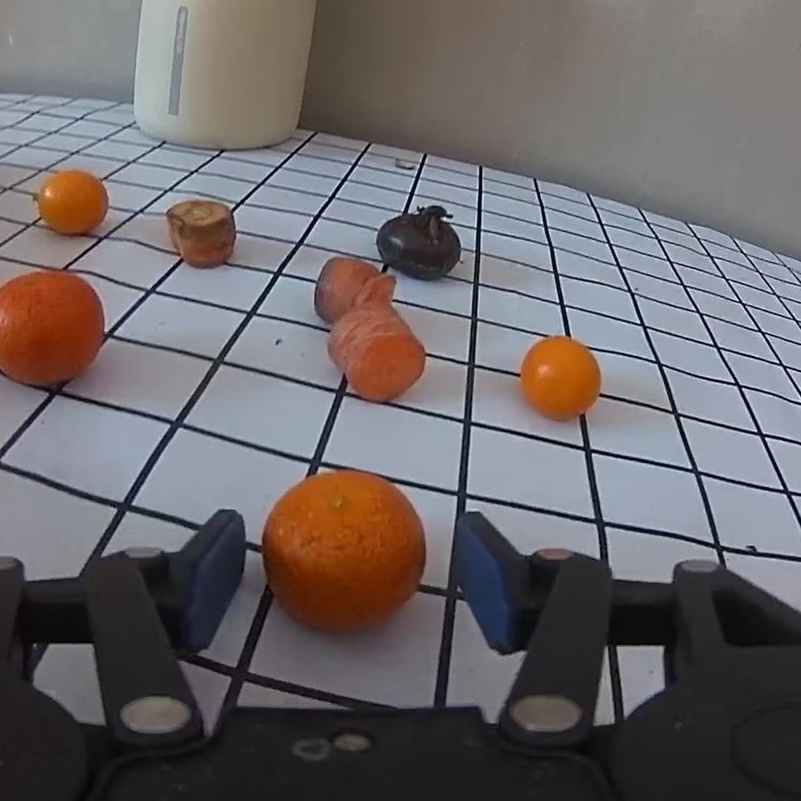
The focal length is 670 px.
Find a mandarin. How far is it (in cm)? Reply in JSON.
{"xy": [343, 550], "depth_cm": 14.4}
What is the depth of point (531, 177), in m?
0.56
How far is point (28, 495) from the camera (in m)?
0.18
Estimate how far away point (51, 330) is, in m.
0.20
